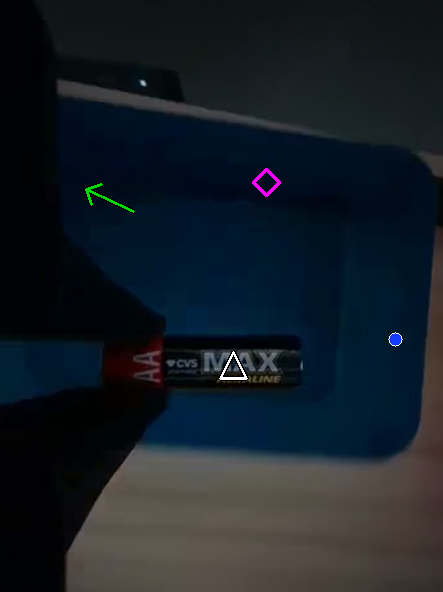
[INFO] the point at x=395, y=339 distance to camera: 178 millimeters.
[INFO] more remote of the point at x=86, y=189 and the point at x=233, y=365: The point at x=86, y=189.
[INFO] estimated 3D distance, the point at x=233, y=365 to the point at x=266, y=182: 134 millimeters.
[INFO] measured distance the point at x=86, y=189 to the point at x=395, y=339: 163 millimeters.
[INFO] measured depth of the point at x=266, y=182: 209 millimeters.
